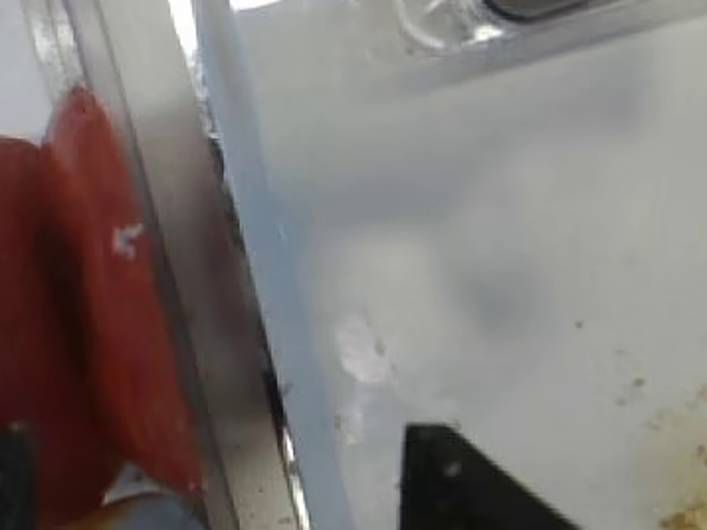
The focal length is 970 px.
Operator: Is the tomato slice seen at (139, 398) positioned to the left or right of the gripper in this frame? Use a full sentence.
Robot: Horizontally, the tomato slice seen at (139, 398) is offset from the gripper to the left.
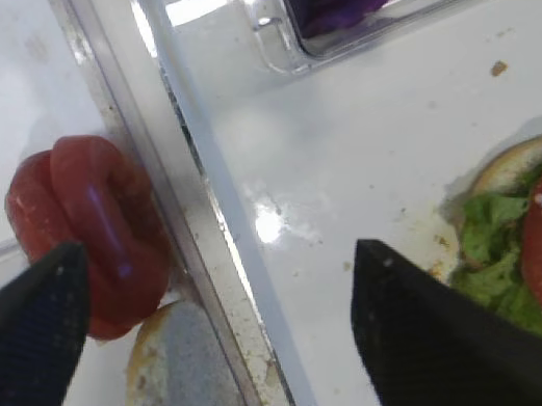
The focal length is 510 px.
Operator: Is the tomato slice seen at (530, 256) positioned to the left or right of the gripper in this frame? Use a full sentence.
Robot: Horizontally, the tomato slice seen at (530, 256) is offset from the gripper to the right.
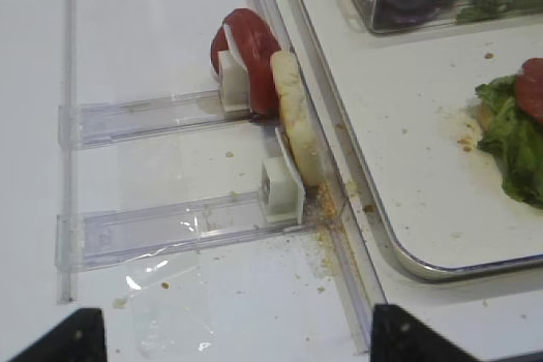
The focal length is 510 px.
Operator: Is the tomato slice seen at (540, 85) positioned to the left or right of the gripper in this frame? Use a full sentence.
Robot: Horizontally, the tomato slice seen at (540, 85) is offset from the gripper to the right.
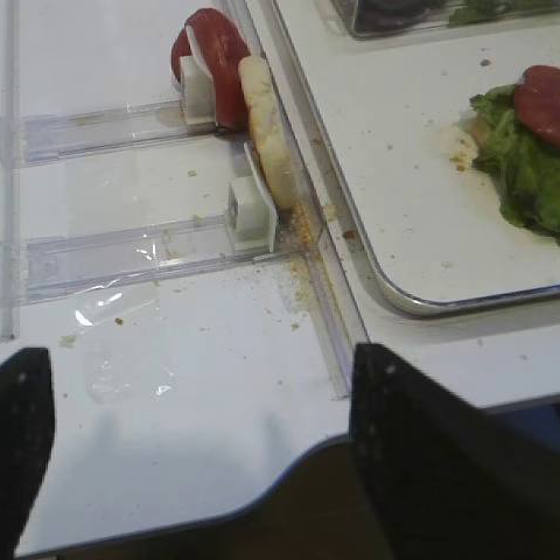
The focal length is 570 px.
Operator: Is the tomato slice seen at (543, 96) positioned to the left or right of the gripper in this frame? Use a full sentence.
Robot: Horizontally, the tomato slice seen at (543, 96) is offset from the gripper to the right.
